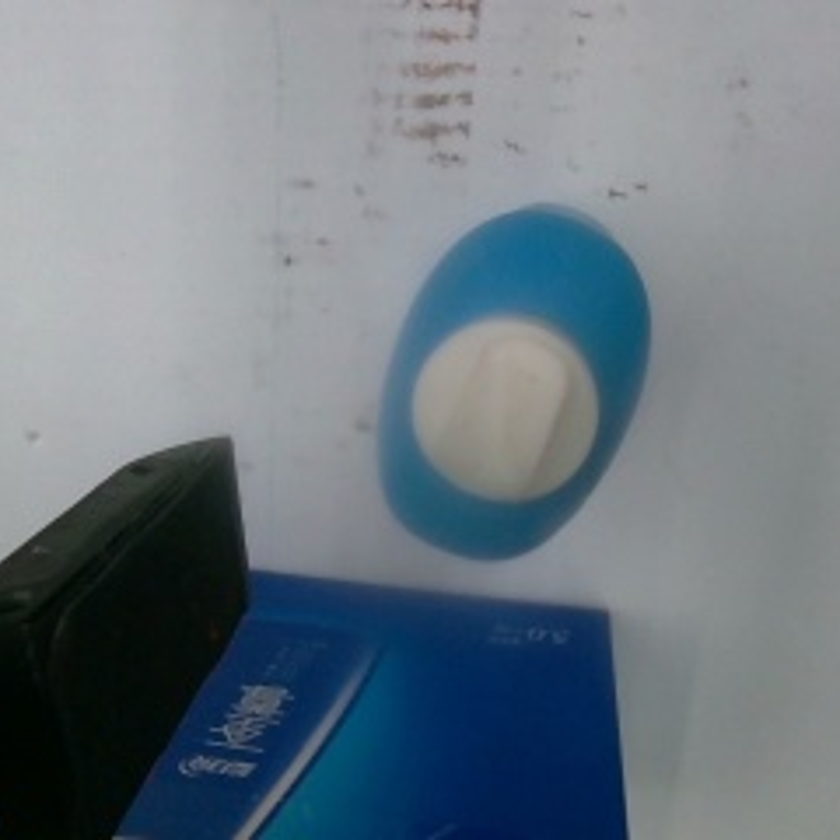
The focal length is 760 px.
Before I do anything, I need to know how wide the white cap at (505, 390) is. (Unit: m) Just the number. 0.032
Say the depth of the white cap at (505, 390). (Unit: m) Just the number. 0.126
